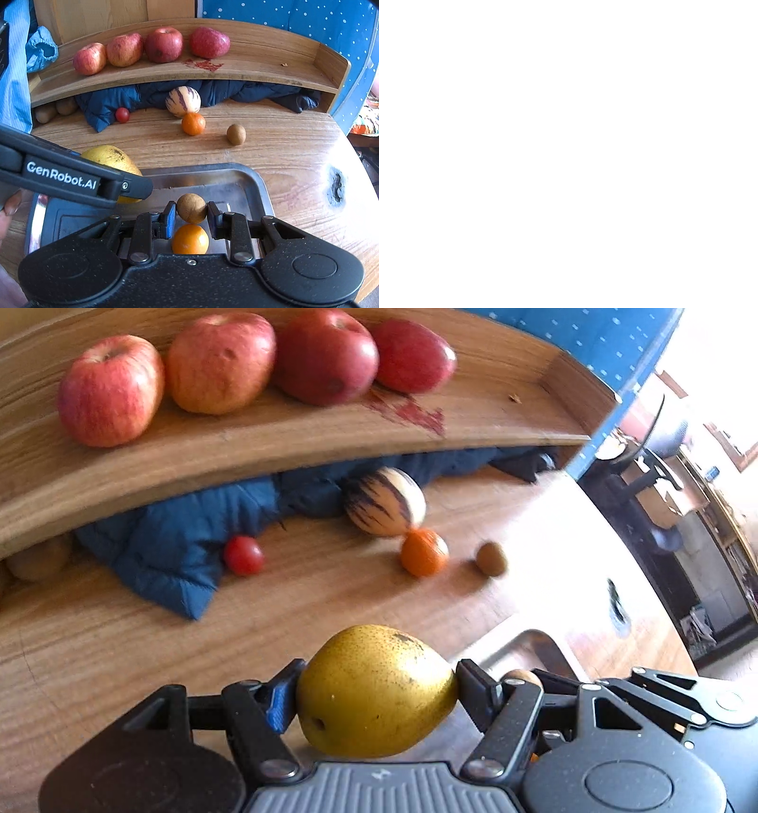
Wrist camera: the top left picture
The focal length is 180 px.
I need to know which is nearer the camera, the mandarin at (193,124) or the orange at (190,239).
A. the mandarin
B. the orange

B

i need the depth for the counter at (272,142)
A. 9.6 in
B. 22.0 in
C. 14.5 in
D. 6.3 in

A

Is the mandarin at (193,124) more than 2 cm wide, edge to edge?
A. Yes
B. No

A

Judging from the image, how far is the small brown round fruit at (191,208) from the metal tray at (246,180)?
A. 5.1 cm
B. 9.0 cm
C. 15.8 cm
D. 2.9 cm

B

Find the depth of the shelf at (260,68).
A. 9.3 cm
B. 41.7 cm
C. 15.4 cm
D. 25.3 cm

D

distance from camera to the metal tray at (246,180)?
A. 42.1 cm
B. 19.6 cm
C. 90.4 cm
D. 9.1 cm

B

